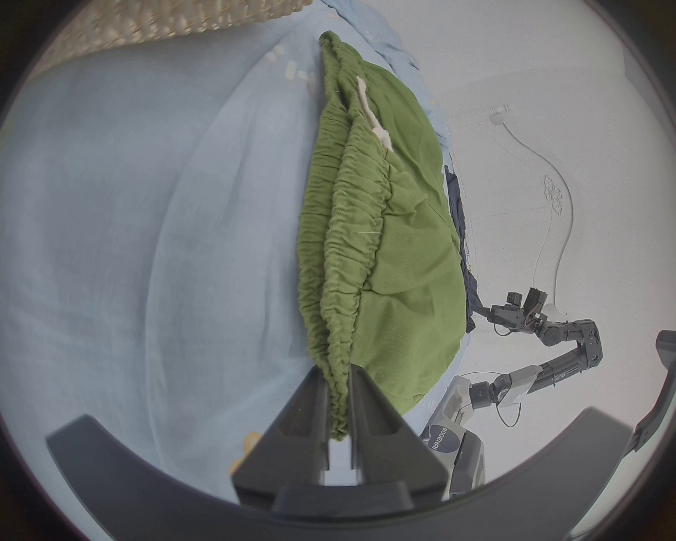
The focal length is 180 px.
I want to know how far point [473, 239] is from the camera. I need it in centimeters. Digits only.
85.4
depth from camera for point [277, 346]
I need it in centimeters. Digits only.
7.8
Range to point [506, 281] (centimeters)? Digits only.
71.1
